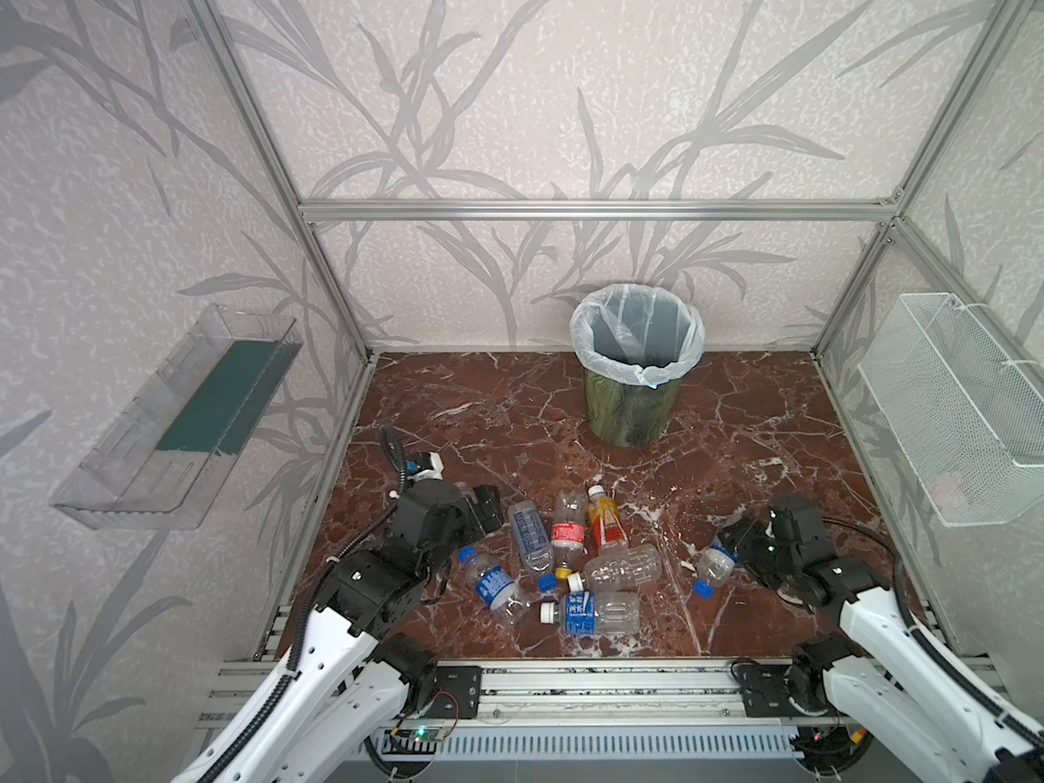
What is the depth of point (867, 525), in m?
0.937
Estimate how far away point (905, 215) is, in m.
0.964
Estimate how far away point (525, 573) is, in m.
0.871
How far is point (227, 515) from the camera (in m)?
0.801
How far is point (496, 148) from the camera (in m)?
0.898
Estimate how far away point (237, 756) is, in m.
0.408
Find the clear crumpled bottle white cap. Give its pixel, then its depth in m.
(641, 565), 0.831 m
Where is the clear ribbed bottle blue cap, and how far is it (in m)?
(532, 534), 0.865 m
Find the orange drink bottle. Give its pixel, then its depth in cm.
(609, 530), 86.6 cm
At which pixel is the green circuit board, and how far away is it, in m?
(424, 732), 0.719 m
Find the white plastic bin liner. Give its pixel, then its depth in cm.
(646, 335), 103.9 cm
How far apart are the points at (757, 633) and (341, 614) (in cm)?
66.2
